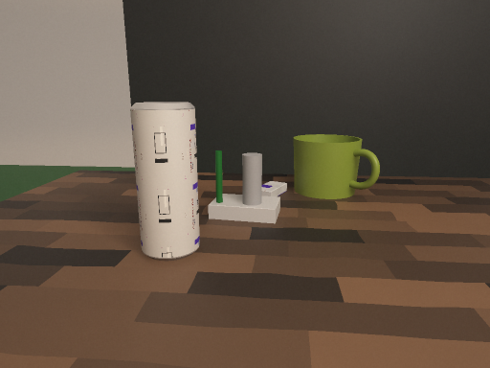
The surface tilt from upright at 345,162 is 3 degrees.
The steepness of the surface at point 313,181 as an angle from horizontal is 87 degrees.
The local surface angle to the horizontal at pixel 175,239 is 90 degrees.
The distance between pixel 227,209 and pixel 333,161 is 16 centimetres.
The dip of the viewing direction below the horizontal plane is 15 degrees.
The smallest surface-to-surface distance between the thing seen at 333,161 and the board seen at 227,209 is 7 centimetres.
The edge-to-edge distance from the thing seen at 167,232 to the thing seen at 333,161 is 20 centimetres.
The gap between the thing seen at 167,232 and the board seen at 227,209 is 6 centimetres.
